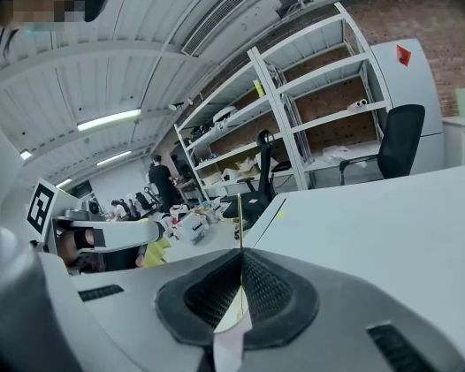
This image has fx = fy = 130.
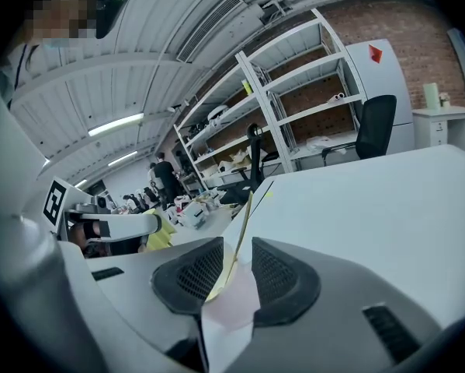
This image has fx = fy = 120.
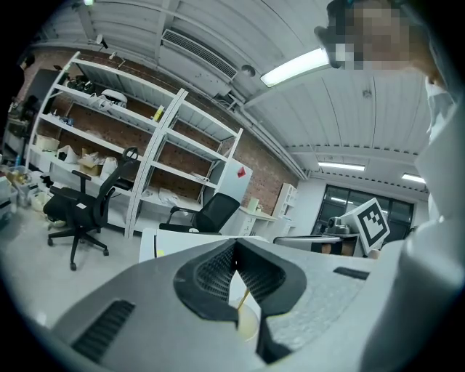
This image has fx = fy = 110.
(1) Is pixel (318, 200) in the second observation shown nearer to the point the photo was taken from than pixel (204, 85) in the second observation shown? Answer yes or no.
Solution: Yes
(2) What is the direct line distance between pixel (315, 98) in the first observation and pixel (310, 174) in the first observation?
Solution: Around 105 centimetres
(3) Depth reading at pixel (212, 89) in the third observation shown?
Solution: Around 159 centimetres
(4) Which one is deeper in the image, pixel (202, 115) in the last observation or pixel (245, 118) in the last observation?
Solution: Pixel (245, 118) in the last observation
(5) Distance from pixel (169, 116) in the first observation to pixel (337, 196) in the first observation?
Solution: Around 439 centimetres
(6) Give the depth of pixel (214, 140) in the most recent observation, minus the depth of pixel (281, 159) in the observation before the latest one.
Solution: 74 centimetres
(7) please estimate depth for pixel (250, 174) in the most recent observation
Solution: Around 194 centimetres
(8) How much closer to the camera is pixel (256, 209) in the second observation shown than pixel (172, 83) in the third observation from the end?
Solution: 198 centimetres
